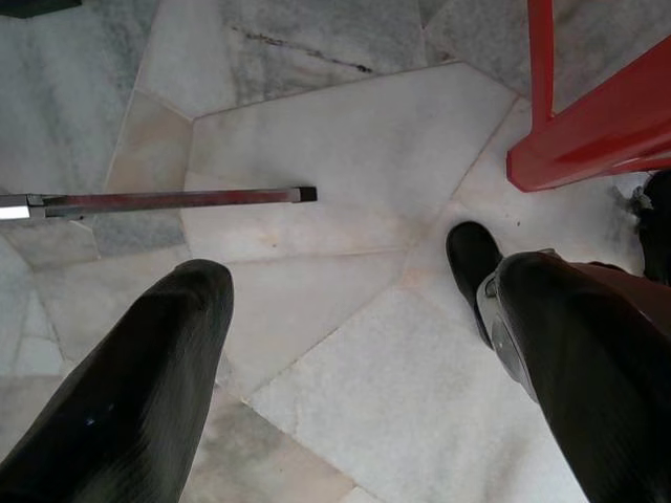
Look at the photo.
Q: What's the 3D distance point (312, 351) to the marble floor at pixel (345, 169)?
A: 284 mm
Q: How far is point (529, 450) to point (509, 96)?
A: 506 mm
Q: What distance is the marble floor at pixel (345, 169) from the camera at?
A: 626 mm
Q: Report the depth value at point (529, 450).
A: 623 mm
